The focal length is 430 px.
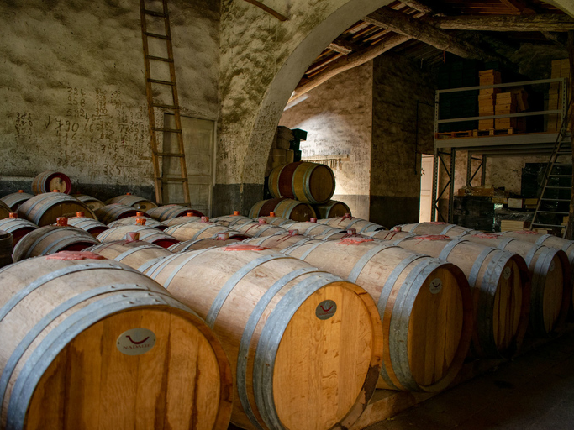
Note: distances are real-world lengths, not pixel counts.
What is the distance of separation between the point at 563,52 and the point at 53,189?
13094 millimetres

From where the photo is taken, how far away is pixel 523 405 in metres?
2.73

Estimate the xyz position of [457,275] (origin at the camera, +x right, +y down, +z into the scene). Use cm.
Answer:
(98, 35, 246)

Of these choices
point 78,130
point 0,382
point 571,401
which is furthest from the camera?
point 78,130

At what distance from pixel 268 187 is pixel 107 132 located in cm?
344

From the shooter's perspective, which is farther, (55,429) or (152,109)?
(152,109)

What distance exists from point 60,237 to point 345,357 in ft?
7.35

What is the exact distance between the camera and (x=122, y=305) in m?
1.24

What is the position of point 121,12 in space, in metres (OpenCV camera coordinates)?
(-3.23, -3.96, 8.24)

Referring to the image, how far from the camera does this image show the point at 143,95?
334 inches

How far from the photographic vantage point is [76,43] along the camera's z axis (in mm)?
7761

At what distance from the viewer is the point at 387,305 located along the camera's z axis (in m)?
2.25

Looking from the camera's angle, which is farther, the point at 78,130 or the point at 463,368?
the point at 78,130

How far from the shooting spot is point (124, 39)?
8289mm

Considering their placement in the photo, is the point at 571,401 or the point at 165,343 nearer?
the point at 165,343

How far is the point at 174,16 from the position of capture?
883 centimetres

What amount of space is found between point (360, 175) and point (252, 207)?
519 cm

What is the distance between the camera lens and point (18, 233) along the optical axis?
3691 millimetres

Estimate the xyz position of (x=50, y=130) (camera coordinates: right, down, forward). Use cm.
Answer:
(-420, -150, 749)

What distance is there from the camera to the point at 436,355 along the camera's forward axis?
2.45 m

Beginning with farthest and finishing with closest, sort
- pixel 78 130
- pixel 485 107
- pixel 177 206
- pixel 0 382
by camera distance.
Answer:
pixel 485 107
pixel 78 130
pixel 177 206
pixel 0 382

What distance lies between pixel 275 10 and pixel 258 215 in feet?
12.6

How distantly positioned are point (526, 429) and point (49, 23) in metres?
8.81
